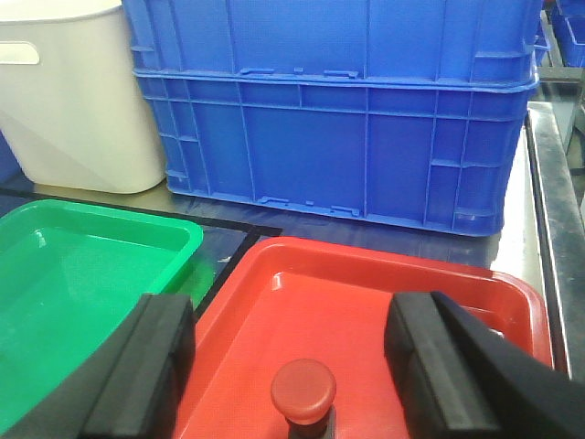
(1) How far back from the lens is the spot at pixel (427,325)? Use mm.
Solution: About 101 mm.
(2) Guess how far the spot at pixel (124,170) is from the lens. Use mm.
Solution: Somewhere near 590 mm.
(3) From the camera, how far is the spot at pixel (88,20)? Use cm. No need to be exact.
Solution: The depth is 48 cm.
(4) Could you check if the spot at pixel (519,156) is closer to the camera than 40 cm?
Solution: Nope.
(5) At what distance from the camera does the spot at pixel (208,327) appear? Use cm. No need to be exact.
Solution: Roughly 37 cm.
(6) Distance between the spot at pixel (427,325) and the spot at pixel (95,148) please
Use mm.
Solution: roughly 556 mm
